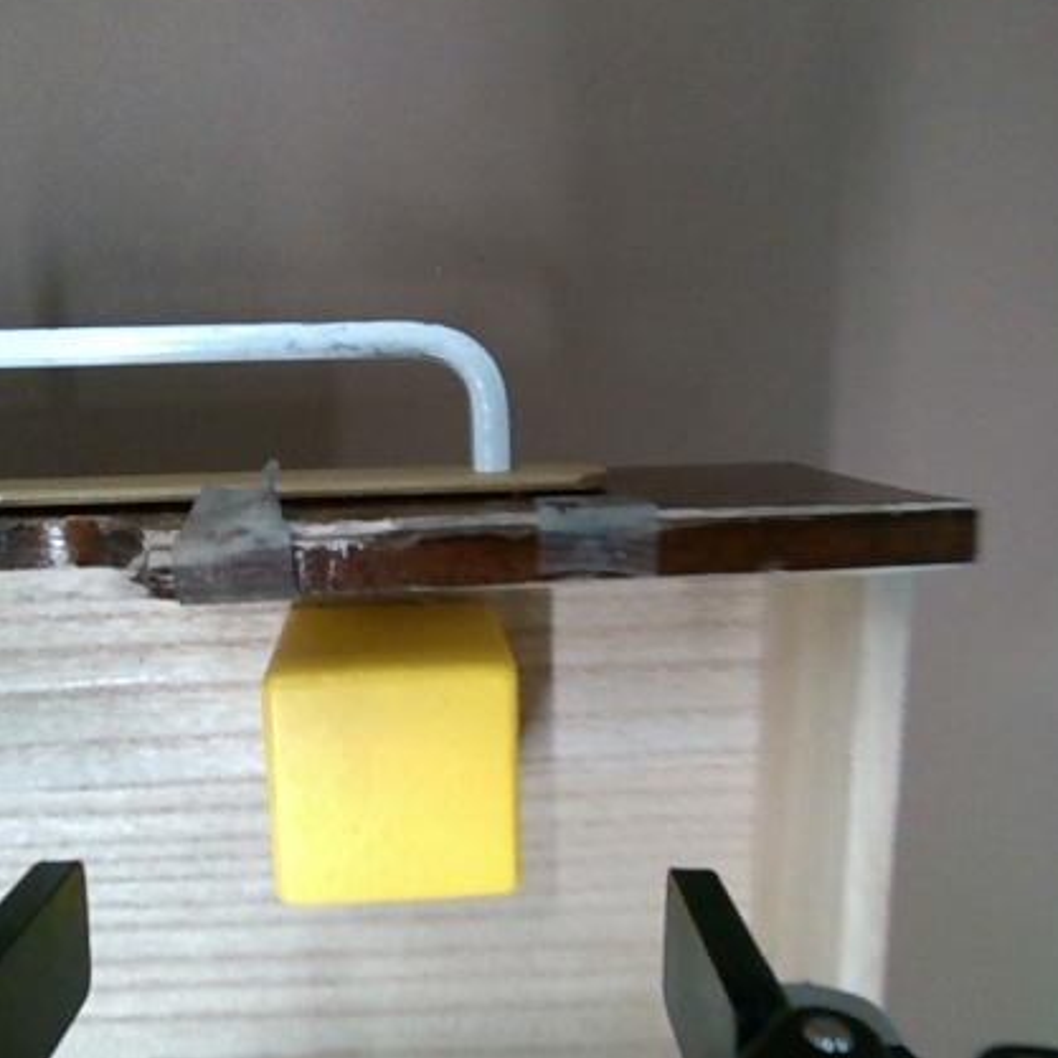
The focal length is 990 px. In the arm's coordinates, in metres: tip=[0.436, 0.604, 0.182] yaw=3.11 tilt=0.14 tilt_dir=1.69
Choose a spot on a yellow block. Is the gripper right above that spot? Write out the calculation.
Yellow block: at (389, 696)
Where the gripper would land: (389, 800)
Gap right in the picture ~ 0.000 m
Gap up in the picture ~ 0.022 m
Picture right, in the arm's axes = (cos(yaw), sin(yaw)) = (cos(3.11), sin(3.11)) = (-1.000, 0.032)
Picture up, in the arm's axes = (-sin(yaw), cos(yaw)) = (-0.032, -1.000)
Move = gap right * picture right + gap up * picture up = 0.000 * (-1.000, 0.032) + 0.022 * (-0.032, -1.000) = (-0.001, -0.022) m
Target = tip + move = (0.436, 0.604) + (-0.001, -0.022) = (0.435, 0.582) m
Length of the move = sqrt((-0.001)**2 + (-0.022)**2) = 0.022 m
Lined up (within 0.02 m)? 0.022 >= 0.02, so no
